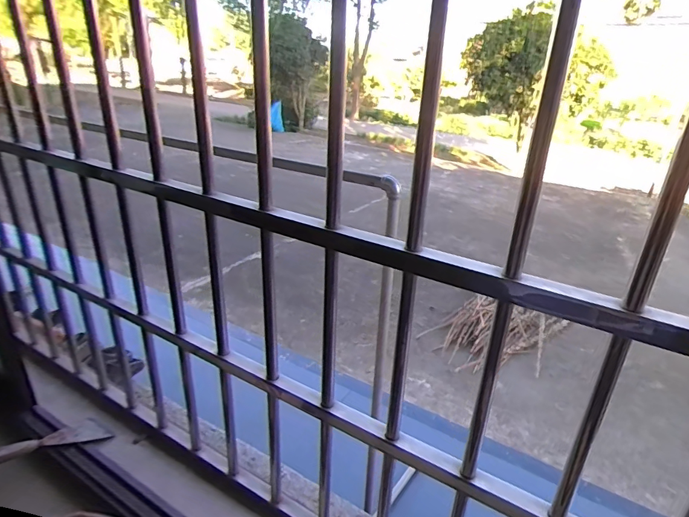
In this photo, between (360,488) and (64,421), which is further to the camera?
(360,488)

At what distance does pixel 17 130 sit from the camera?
92.2 cm

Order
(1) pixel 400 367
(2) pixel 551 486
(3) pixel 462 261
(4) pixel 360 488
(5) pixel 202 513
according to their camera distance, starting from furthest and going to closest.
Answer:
(2) pixel 551 486
(4) pixel 360 488
(5) pixel 202 513
(1) pixel 400 367
(3) pixel 462 261

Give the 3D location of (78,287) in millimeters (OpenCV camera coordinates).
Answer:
(-537, 58, 907)

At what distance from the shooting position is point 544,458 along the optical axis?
2.098 metres

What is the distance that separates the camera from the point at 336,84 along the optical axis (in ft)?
1.475

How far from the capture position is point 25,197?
3.290 ft

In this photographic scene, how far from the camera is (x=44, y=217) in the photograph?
1.047 m

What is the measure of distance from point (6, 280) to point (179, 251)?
48.67 inches

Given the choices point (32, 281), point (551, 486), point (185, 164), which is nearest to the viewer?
point (185, 164)

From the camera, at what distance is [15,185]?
97.9cm

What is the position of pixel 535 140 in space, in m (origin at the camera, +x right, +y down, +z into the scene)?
(0.168, -0.103, 0.356)

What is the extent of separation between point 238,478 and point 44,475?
1.074 ft

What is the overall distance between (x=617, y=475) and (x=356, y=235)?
2.283m

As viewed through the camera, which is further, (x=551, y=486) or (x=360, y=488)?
(x=551, y=486)

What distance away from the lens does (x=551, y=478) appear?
2.009m

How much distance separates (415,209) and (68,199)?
711 mm

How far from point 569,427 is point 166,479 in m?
2.095

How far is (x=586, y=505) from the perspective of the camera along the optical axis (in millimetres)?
1789

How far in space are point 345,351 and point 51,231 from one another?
6.228 ft

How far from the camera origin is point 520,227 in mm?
383

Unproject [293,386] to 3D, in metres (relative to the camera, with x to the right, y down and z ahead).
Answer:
(-0.075, 0.198, 0.657)

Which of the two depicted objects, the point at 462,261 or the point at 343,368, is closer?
the point at 462,261
